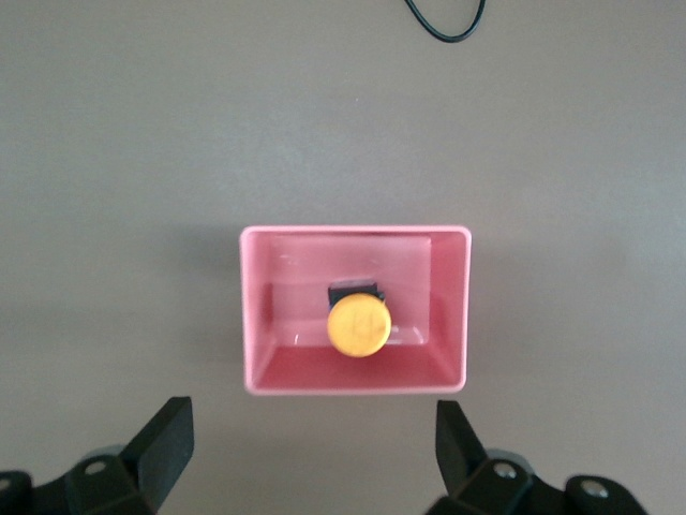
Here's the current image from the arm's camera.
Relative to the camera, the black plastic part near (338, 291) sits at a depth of 12 in.
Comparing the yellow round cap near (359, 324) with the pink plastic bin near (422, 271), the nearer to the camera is the yellow round cap.
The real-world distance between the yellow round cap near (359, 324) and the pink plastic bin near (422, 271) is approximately 4 in.
